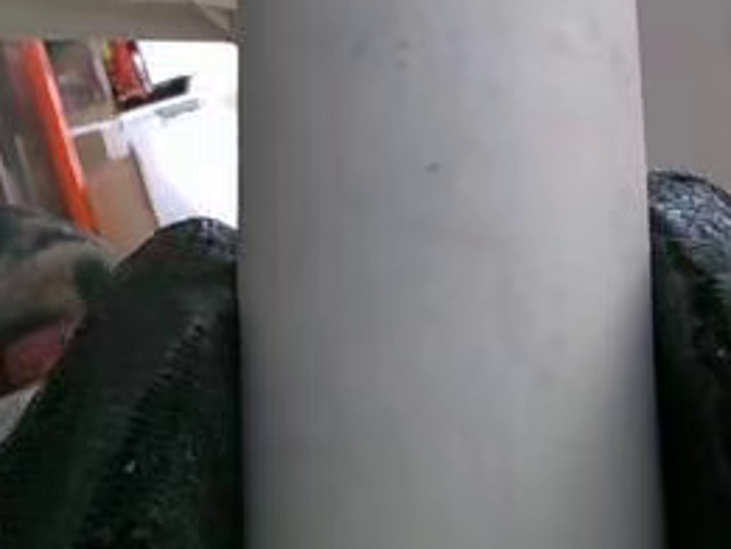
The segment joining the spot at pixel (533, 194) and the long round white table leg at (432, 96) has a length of one centimetre.
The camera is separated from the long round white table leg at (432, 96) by seven centimetres.
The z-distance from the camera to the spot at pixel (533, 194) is seven centimetres.
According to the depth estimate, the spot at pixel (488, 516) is seven centimetres from the camera.
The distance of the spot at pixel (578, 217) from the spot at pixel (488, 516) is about two centimetres.
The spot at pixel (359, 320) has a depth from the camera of seven centimetres.
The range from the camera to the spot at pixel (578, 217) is seven centimetres.
